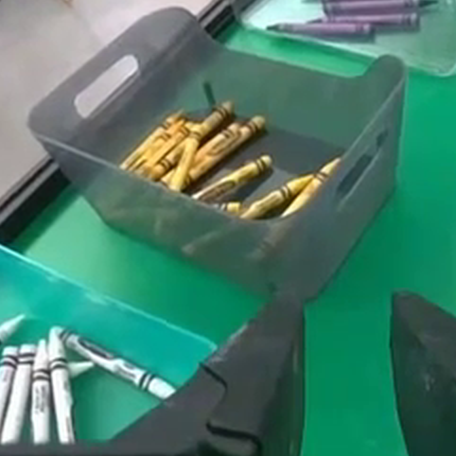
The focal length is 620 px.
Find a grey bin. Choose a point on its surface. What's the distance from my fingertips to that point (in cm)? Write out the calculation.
Where the fingertips would meet: at (349, 317), depth ≈ 11.0 cm
Grey bin: at (332, 112), depth ≈ 39.7 cm
Forward = object depth − fingertip depth = 39.7 − 11.0 = 28.7 cm
Right of the fingertips ≈ 1.5 cm
Down from the fingertips ≈ -8.2 cm
Straight-line distance = √(forward² + right² + down²) = √(28.7² + 1.5² + (-8.2)²) = 29.9 cm
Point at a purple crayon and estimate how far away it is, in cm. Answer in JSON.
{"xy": [407, 4], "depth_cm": 43.6}
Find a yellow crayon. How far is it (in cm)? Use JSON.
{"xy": [256, 167], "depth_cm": 40.2}
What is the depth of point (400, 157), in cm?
40.4
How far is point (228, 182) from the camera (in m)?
0.393
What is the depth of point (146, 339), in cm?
29.3
